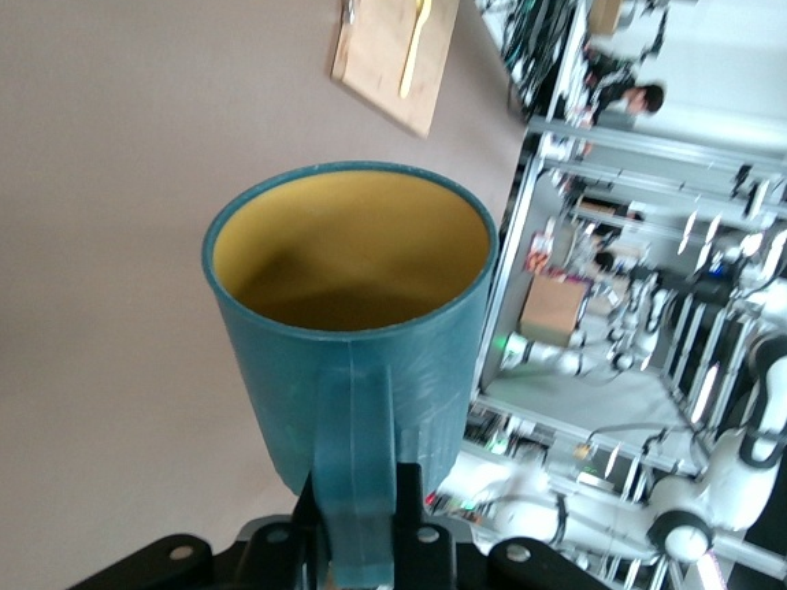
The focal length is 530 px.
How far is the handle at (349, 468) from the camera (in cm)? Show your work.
True size ≈ 1.7 cm
Endpoints: (312, 468), (394, 468)
Size in pixels = 394 - 312 = 82 px
Depth = focal length * true size / size in pixels = 530 * 1.7 / 82 = 11.0 cm
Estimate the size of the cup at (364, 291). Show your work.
True size ≈ 10.9 cm
Endpoints: (320, 165), (434, 488)
Size in pixels = sqrt((434 - 320)^2 + (488 - 165)^2) = 343 px
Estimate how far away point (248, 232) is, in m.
0.16
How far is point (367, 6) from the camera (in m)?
0.63
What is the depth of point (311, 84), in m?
0.58
